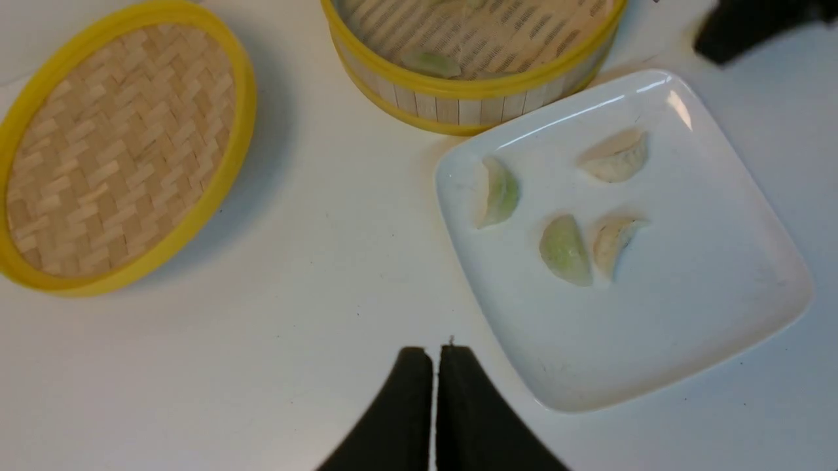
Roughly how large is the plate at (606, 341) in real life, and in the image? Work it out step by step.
True span ≈ 23.5 cm
Opposite edges: (554, 104), (687, 376)
Apparent span = √((687 − 554)² + (376 − 104)²) = 303 px
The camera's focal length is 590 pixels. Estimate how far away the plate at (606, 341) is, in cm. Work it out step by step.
Distance = focal length × true span ÷ apparent span = 590 × 23.5 ÷ 303 = 45.8 cm
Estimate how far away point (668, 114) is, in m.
0.493
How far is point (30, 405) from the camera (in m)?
0.462
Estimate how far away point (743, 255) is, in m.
0.456
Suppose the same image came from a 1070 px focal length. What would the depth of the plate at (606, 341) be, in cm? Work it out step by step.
Distance = focal length × true span ÷ apparent span = 1070 × 23.5 ÷ 303 = 83.0 cm
